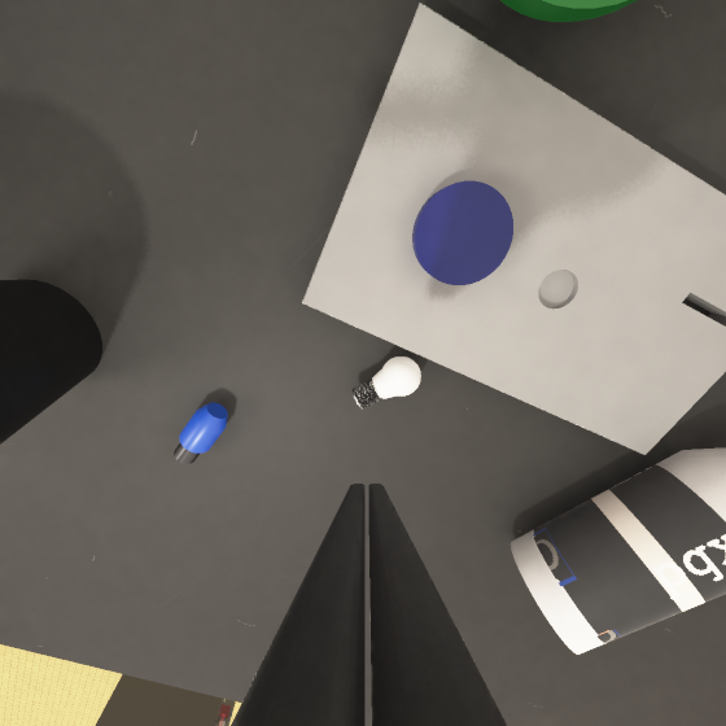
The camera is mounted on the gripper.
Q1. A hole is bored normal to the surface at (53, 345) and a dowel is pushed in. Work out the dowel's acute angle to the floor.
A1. Approximately 7°.

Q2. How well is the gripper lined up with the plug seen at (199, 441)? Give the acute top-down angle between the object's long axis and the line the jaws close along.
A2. Approximately 51°.

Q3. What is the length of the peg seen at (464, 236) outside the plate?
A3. Approximately 0.8cm.

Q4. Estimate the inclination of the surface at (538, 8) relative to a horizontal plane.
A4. Approximately 84°.

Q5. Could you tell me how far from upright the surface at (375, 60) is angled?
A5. Approximately 90°.

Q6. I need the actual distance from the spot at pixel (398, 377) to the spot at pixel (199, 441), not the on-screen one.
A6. Approximately 10.6cm.

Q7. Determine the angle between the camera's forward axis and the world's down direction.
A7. Approximately 23°.

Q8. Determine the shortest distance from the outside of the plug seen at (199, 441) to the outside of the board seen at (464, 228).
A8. Approximately 7.4cm.

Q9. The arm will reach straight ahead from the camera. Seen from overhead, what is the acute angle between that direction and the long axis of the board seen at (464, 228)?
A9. Approximately 66°.

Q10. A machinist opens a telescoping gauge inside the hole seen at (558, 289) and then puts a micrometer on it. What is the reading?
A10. Approximately 1.7cm.

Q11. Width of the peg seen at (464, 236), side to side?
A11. Approximately 3.7cm.

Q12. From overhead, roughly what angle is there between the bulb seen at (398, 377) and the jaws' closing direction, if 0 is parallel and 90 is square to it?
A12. Approximately 30°.

